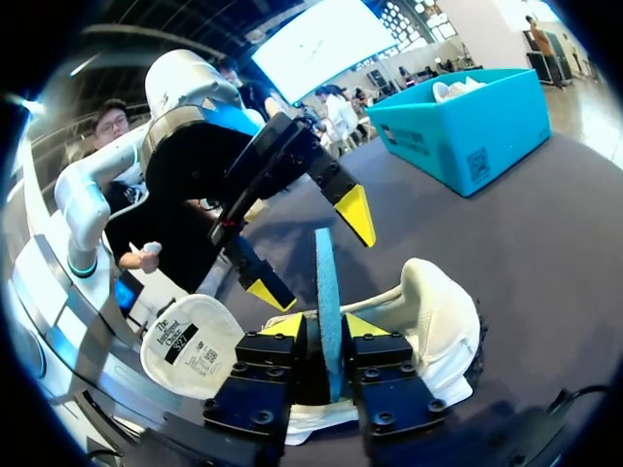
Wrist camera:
the point at 493,222 or the point at 348,203 farther away = point at 493,222
the point at 228,200 z distance from camera (centimeters) = 16.2
the point at 204,384 to the point at 367,375 depth separation (centimeters) = 4.0
